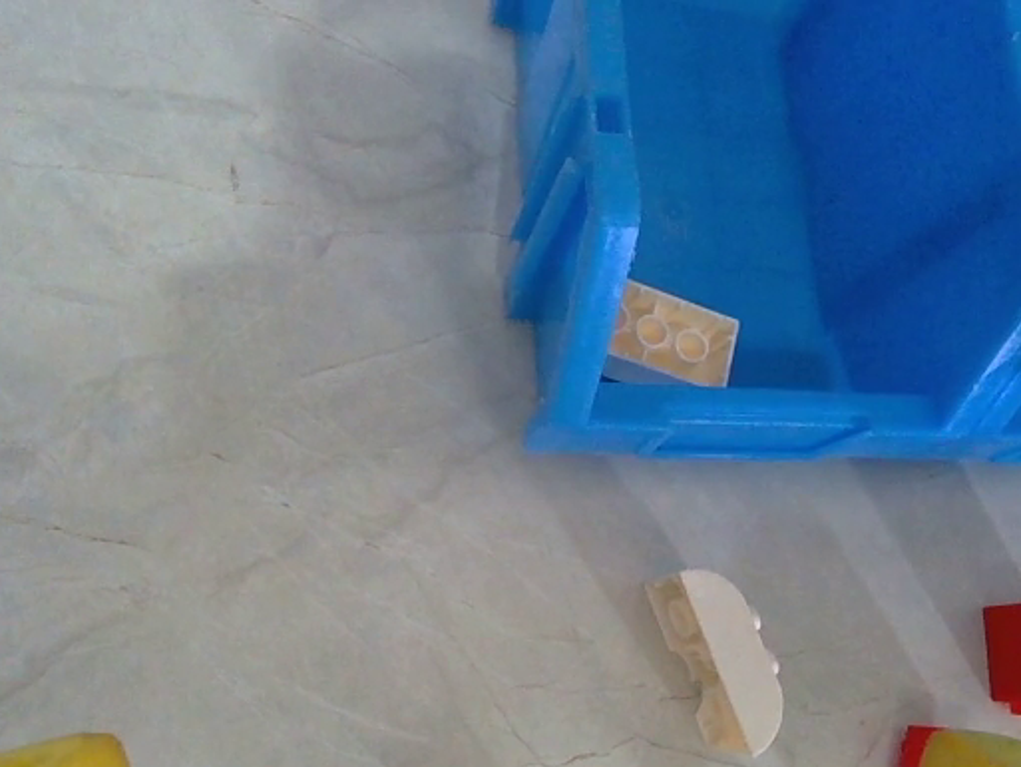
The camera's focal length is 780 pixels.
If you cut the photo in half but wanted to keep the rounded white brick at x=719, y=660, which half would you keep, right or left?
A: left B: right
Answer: B: right
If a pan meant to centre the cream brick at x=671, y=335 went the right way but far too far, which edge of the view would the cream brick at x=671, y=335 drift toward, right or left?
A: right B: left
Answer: B: left
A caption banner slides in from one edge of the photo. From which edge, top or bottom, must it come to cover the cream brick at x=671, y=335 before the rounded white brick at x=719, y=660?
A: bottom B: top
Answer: B: top
